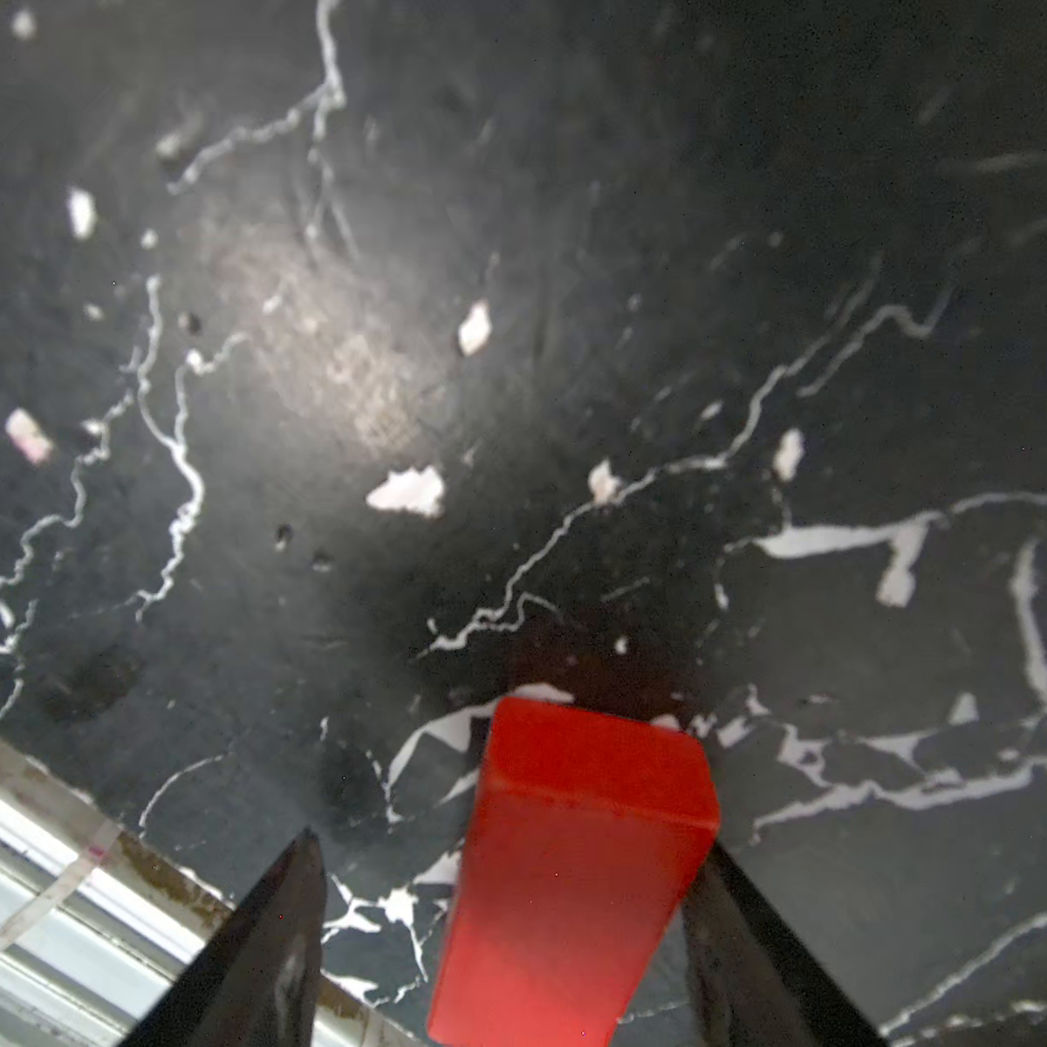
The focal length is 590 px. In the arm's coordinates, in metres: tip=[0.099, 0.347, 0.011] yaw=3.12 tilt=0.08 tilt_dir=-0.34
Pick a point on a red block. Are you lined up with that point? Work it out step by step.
Red block: at (575, 861)
Going straight down, the gripper lands at: (509, 865)
Offset right in the picture ≈ 0.010 m
Offset up in the picture ≈ 0.018 m
Picture right, in the arm's axes = (cos(yaw), sin(yaw)) = (cos(3.12), sin(3.12)) = (-1.000, 0.022)
Picture up, in the arm's axes = (-sin(yaw), cos(yaw)) = (-0.022, -1.000)
Move = offset right × picture right + offset up × picture up = 0.010 × (-1.000, 0.022) + 0.018 × (-0.022, -1.000) = (-0.010, -0.018) m
Target = tip + move = (0.099, 0.347) + (-0.010, -0.018) = (0.089, 0.329) m
Distance to move = √((-0.010)² + (-0.018)²) = 0.021 m
Lined up (within 0.02 m)? 0.021 ≥ 0.02, so no
